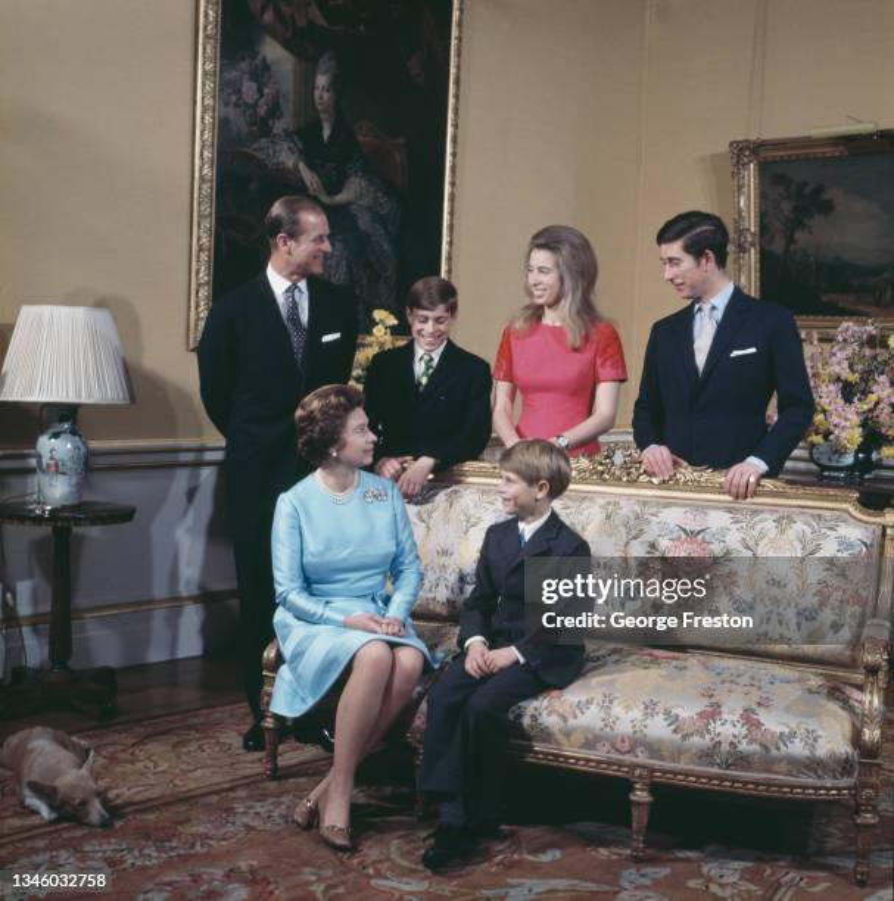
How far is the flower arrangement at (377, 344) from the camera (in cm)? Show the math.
Edges: (395, 315), (358, 385)
Physical size ~ 37.9 cm
Size in pixels = sqrt((395 - 358)**2 + (385 - 315)**2) = 79 px
Focal length ~ 1280 px
Distance from the camera = focal length * physical size / size in pixels = 1280 * 37.9 / 79 = 614.1 cm
